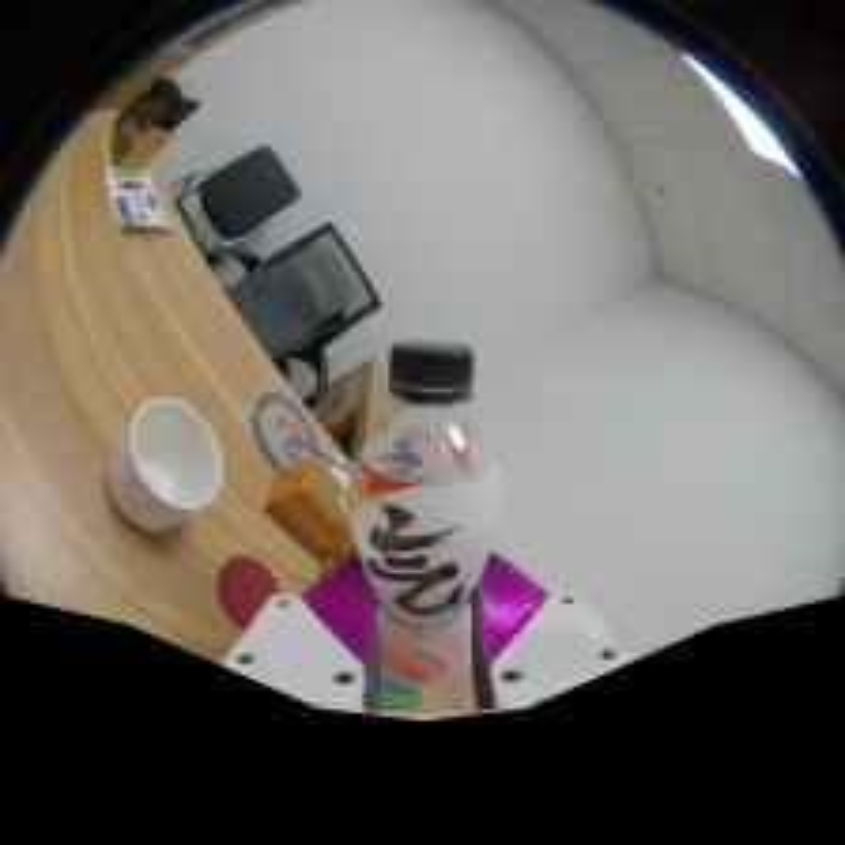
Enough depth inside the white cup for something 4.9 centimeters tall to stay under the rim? Yep
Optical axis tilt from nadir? 80 deg
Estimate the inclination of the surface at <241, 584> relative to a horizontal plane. 3 deg
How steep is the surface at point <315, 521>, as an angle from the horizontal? 87 deg
